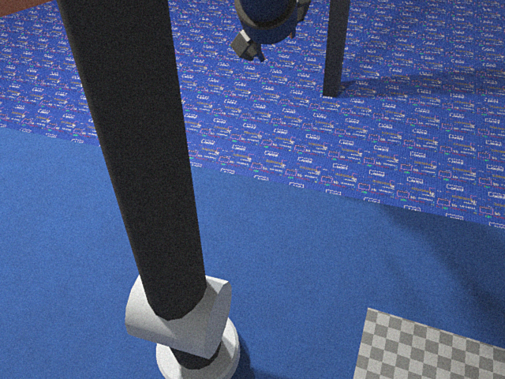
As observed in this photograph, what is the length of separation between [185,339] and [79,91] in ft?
6.997

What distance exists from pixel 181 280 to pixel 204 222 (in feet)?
1.160

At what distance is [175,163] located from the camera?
32.9cm

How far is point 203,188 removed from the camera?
2.679 feet

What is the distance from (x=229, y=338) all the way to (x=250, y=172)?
1.254 m

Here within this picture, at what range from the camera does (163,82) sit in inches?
11.21

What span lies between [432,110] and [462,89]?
241 mm

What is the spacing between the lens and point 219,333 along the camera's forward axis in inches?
19.66

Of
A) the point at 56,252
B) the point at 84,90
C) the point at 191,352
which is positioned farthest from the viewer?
the point at 56,252

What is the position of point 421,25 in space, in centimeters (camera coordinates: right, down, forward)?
(101.5, -98.2, 250.2)

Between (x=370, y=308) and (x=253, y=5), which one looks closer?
(x=253, y=5)

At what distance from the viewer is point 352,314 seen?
0.633 metres

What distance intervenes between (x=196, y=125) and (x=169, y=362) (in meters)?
1.571

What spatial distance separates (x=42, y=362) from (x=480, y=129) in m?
1.934

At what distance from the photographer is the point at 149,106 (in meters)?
0.286

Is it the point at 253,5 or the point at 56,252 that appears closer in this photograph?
the point at 253,5

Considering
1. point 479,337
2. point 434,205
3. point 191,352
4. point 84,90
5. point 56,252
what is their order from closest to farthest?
point 84,90 < point 191,352 < point 479,337 < point 56,252 < point 434,205

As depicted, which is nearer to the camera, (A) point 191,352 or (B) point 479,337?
(A) point 191,352

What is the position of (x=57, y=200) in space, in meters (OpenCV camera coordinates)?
(-0.384, 0.021, 0.819)

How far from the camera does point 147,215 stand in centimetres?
34.7

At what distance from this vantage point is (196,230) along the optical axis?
399mm

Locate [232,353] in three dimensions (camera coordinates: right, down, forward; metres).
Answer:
(-0.028, 0.224, 0.572)

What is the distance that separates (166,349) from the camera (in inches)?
22.86
